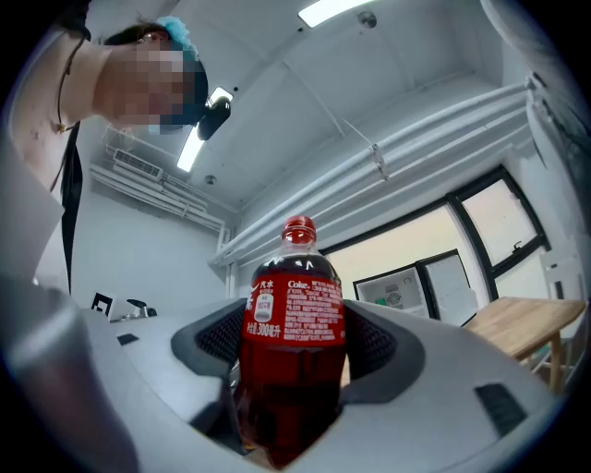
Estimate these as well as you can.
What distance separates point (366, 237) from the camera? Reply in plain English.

Point (366, 237) is at a depth of 60.7 inches.

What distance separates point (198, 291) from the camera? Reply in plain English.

Point (198, 291) is at a depth of 78.7 inches.

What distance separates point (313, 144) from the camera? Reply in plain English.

Point (313, 144) is at a depth of 76.3 inches.

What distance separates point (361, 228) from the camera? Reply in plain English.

Point (361, 228) is at a depth of 56.0 inches.

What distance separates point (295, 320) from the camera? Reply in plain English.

Point (295, 320) is at a depth of 2.4 inches.

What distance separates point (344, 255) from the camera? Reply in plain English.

Point (344, 255) is at a depth of 66.6 inches.

